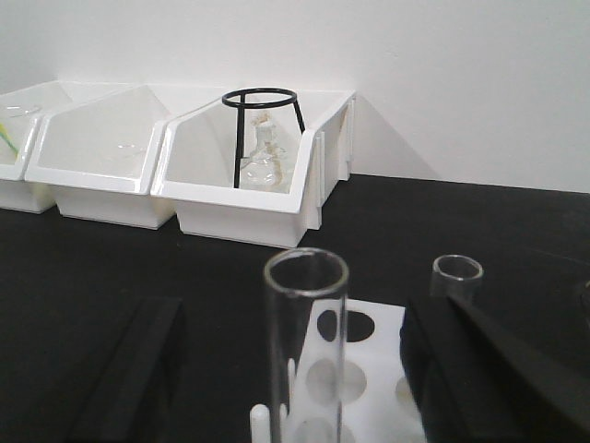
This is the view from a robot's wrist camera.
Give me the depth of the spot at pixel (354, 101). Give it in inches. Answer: Its depth is about 22.0 inches.
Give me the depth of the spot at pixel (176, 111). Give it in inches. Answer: Its depth is about 25.5 inches.
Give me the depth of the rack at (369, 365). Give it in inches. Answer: Its depth is about 7.0 inches.
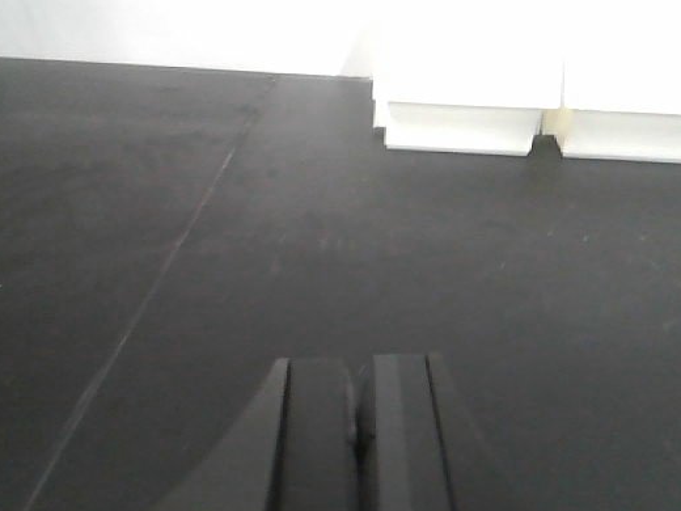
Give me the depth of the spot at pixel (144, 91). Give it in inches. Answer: Its depth is about 26.9 inches.
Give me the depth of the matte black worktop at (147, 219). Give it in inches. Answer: Its depth is about 18.4 inches.
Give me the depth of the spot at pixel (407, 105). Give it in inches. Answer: Its depth is about 21.7 inches.
